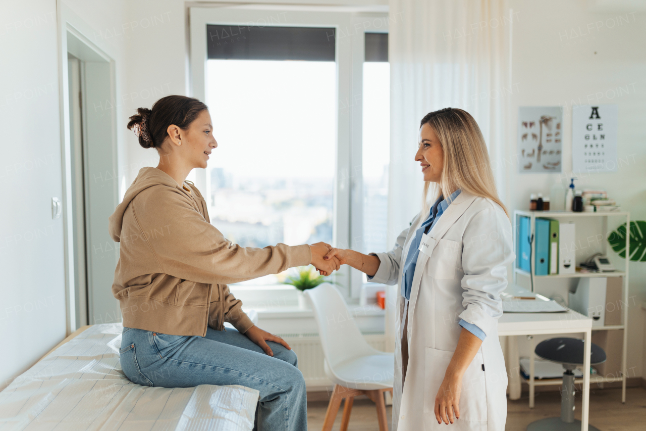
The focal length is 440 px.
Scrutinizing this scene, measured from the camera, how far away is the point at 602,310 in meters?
2.75

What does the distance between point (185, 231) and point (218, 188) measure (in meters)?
1.67

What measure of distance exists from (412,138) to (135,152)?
5.50ft

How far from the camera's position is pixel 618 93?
2.96m

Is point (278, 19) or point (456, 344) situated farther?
point (278, 19)

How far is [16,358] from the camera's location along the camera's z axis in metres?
1.40

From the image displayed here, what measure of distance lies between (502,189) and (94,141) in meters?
2.42

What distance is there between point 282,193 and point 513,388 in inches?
77.1

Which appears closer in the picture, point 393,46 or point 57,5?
point 57,5

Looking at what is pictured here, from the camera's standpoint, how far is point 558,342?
2.41 metres

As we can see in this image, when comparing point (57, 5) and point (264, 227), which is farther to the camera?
point (264, 227)

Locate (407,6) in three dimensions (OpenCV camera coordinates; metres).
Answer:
(0.51, -1.27, 2.67)

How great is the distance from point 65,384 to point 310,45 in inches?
93.7

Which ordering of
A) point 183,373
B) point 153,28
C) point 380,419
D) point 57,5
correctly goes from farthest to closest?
point 153,28, point 380,419, point 57,5, point 183,373

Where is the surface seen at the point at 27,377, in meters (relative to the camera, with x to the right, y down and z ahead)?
(-0.90, 0.49, 1.33)

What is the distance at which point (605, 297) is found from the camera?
275 centimetres

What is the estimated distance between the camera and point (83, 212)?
238 centimetres

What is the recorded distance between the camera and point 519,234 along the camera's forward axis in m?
2.81

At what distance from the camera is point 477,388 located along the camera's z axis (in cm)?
134

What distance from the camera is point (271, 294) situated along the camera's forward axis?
296 cm

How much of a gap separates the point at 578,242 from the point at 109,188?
2948mm

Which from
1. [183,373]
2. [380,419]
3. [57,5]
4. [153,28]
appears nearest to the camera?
[183,373]

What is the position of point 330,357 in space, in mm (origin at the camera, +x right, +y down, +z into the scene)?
(38, 690, 2123)
